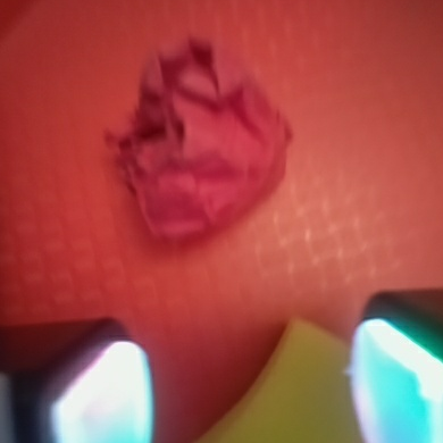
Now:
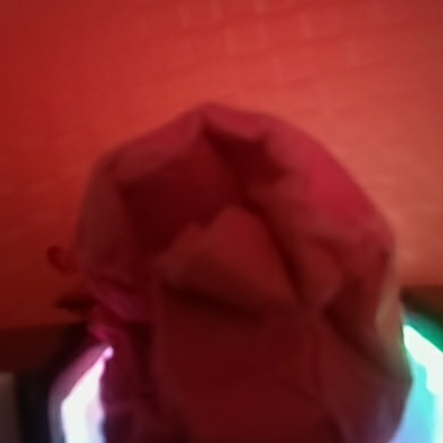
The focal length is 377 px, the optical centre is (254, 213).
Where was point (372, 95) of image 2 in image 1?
[292, 32]
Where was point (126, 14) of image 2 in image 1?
out of view
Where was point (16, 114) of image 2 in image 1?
[68, 37]
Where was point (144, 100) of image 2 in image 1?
[149, 31]
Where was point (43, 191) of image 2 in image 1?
[83, 81]
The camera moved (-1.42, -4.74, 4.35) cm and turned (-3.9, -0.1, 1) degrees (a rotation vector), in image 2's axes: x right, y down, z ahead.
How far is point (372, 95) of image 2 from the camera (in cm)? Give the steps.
Same point in image 1: (292, 32)
Lens distortion: small
Corrected for the turn = (292, 32) rotated by (3.9, 0.1, -1) degrees = (291, -1)
Parallax in y = -1 - 95 = -96 px
Pixels from centre = -1 - 213 = -214 px
Depth = (focal length * move down - pixels from centre * move ahead) / parallax = (377 * (-4.74) - (-214) * 4.35) / (-96) = (-1786.98 - (-930.9)) / (-96) = -856.08 / (-96) = 8.9 cm
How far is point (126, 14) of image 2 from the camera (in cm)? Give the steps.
Same point in image 1: out of view, so can't triangulate
Estimated depth ~ 8.4 cm
